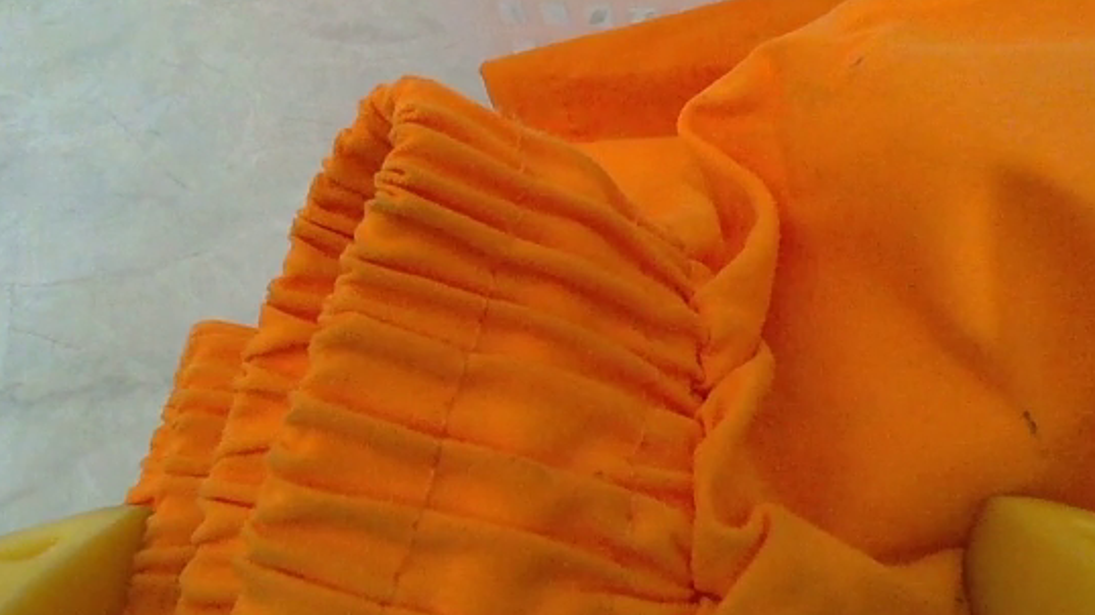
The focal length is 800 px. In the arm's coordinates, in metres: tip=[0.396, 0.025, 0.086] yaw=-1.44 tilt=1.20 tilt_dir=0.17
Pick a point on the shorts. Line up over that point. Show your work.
Shorts: pixel (503, 406)
Where the gripper would land: (567, 546)
Offset right in the image: about -0.004 m
Offset up in the image: about 0.003 m
Image right, in the arm's axes = (cos(yaw), sin(yaw)) = (cos(-1.44), sin(-1.44)) = (0.130, -0.991)
Image up, in the arm's axes = (-sin(yaw), cos(yaw)) = (0.991, 0.130)
Move = offset right * image right + offset up * image up = -0.004 * (0.130, -0.991) + 0.003 * (0.991, 0.130) = (0.002, 0.004) m
New position = tip + move = (0.396, 0.025) + (0.002, 0.004) = (0.398, 0.029) m
Distance to move = sqrt(0.002^2 + 0.004^2) = 0.004 m
Already lined up (within 0.02 m)? 0.004 < 0.02, so yes
